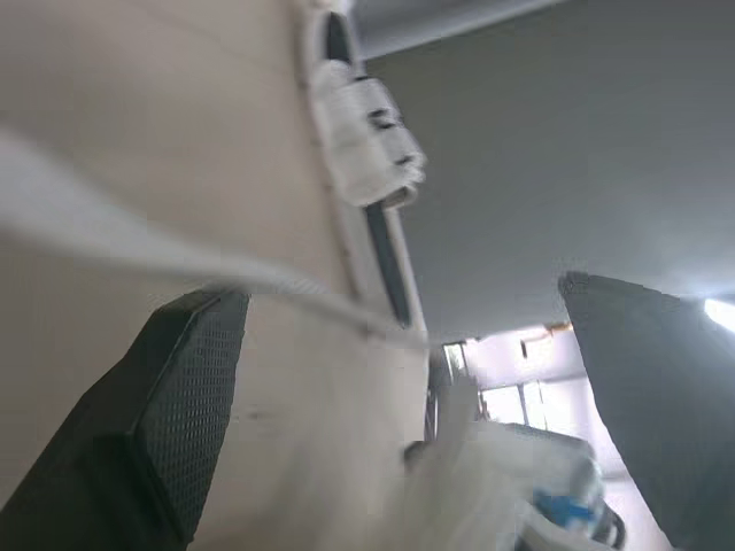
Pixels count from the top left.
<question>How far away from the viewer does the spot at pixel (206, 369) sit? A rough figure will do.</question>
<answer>77mm</answer>
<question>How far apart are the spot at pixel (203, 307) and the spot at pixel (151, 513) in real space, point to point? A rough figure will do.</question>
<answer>32mm</answer>
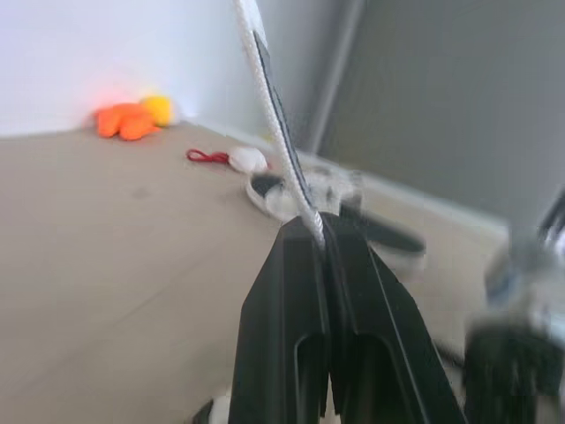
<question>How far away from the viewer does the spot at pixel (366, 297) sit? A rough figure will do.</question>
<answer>62mm</answer>
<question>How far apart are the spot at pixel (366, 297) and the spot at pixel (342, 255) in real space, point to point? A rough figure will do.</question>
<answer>10mm</answer>
